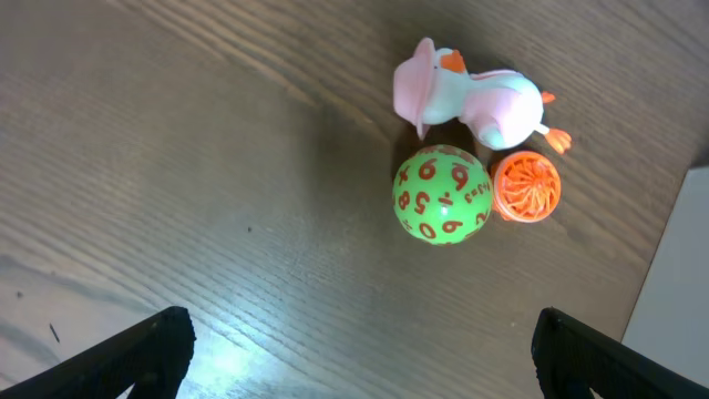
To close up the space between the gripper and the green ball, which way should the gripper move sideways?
right

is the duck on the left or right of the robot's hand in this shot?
right

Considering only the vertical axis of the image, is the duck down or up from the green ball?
up

